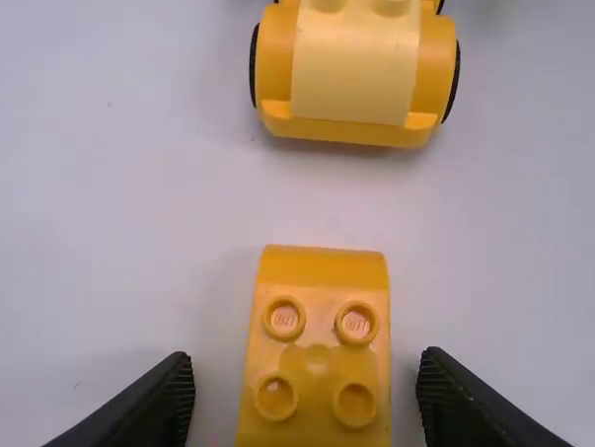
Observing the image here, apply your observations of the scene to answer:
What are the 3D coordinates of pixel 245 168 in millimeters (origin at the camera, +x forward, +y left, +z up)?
(127, 17, 18)

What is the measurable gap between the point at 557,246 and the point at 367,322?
0.237 ft

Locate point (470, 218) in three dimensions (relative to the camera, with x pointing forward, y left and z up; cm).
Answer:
(11.9, -5.4, 0.2)

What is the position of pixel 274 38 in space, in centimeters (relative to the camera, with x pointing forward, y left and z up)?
(10.8, 0.6, 5.1)

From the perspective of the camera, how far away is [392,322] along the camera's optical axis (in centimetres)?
10.6

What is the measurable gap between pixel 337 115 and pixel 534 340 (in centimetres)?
8.3

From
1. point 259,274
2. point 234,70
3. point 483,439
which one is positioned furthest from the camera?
point 234,70

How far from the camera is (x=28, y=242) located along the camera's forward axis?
11.8 cm

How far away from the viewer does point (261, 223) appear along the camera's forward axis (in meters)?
0.119

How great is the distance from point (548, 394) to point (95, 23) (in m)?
0.201

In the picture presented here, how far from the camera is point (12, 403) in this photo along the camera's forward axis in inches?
3.94

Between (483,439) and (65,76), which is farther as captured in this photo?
(65,76)

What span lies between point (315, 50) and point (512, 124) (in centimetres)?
7.9

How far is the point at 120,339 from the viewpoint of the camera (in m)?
0.106

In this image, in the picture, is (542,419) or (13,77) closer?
(542,419)

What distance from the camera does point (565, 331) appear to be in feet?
0.342

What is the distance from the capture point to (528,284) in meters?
0.110

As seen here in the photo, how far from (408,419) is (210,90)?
12.3 centimetres

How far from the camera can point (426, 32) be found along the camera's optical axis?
10.7 centimetres

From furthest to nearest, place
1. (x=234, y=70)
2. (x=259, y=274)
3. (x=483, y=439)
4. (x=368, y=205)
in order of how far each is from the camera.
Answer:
(x=234, y=70) > (x=368, y=205) > (x=259, y=274) > (x=483, y=439)

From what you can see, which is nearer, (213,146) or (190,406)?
(190,406)

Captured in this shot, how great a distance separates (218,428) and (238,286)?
3.7cm

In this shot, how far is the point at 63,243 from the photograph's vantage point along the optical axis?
0.118m
